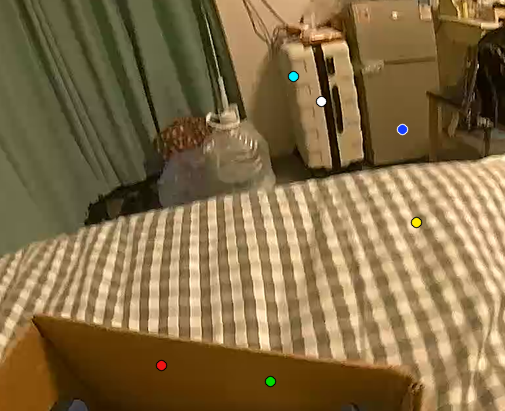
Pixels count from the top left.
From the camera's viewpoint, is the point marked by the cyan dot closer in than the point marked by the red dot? no
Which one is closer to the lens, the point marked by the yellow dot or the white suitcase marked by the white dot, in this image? point marked by the yellow dot
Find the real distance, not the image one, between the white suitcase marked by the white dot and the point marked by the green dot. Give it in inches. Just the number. 65.9
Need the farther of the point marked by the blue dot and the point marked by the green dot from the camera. point marked by the blue dot
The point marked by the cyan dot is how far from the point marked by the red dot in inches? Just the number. 64.2
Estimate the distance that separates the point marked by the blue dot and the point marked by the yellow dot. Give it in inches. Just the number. 64.9
